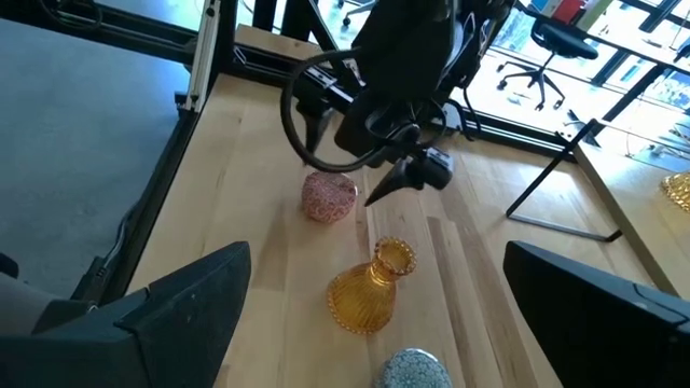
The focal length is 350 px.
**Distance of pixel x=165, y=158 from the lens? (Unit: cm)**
40.4 cm

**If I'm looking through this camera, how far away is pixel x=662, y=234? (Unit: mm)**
350 mm

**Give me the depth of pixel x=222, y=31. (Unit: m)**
0.501 m

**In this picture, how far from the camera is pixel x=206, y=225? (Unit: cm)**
36.4 cm

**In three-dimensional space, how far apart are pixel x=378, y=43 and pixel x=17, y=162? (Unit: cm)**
156.5 cm

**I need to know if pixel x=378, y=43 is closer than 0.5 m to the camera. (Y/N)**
Y

